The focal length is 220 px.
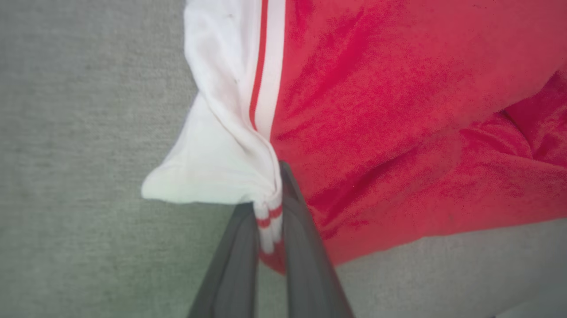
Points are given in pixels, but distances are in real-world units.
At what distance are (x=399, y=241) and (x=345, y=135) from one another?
0.07 metres

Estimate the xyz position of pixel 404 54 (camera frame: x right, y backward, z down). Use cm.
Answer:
(7.8, -13.5, -6.2)

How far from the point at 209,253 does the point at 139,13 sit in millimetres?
133

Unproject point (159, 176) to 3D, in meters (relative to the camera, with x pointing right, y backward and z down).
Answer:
(-0.057, -0.101, 0.011)

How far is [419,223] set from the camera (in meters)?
0.13

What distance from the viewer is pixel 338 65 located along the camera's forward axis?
0.13 m

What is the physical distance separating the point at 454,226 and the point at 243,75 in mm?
163

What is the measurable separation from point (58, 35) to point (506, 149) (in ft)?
0.92

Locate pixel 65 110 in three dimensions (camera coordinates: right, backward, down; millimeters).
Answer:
(-102, -98, -20)

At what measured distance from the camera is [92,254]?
0.09 metres

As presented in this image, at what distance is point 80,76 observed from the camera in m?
0.10

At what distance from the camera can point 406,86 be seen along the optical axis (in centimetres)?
13.1

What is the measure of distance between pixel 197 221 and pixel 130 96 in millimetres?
71

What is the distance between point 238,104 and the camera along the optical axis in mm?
109

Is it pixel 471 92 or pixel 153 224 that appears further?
pixel 471 92

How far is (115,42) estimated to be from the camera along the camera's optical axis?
109 mm

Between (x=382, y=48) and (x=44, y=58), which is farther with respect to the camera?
(x=382, y=48)

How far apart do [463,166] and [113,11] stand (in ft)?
0.76

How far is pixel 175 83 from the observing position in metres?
0.11

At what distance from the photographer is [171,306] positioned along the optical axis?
0.10 m
